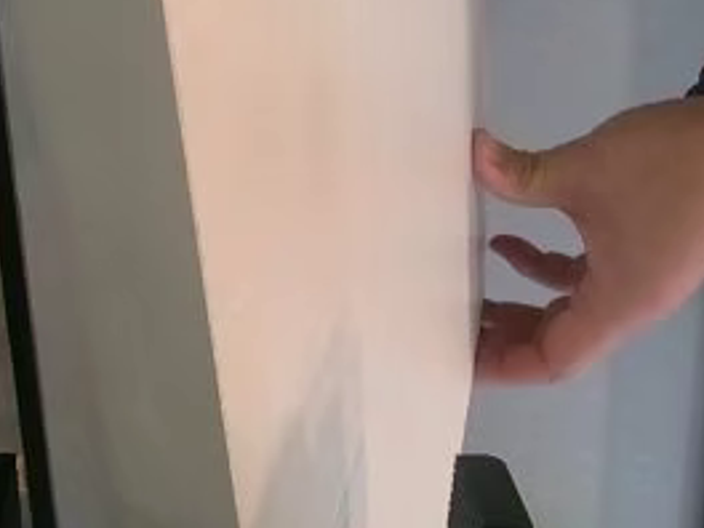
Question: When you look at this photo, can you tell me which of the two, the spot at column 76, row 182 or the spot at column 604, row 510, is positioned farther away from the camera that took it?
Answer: The more distant is the spot at column 604, row 510.

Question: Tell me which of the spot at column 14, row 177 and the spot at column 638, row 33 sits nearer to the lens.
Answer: The spot at column 638, row 33 sits closer.

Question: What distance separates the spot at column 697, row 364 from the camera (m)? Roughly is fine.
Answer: Depth: 1.4 m.

